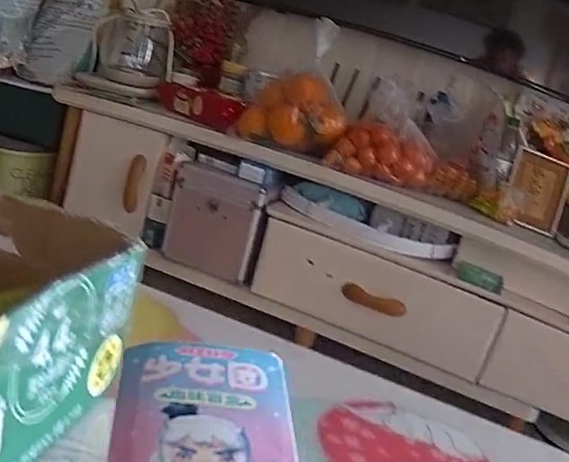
Judging by eye, the spot at pixel (175,262) is 1.4 m from the camera.
The distance between the camera and the spot at pixel (277,274) comes out to 1.3 m.
Going straight from the spot at pixel (383,174) to the spot at pixel (277,274) covers 0.3 m.
From the lens, the spot at pixel (268,262) is about 1.4 m away.
Taking depth into account, the spot at pixel (463,275) and the spot at pixel (473,179) are 0.2 m apart.
In terms of distance to the camera, between the spot at pixel (156,438) and the spot at pixel (473,179) the larger belongs to the spot at pixel (473,179).
The estimated depth of the spot at pixel (383,174) from the camera is 1.3 m.
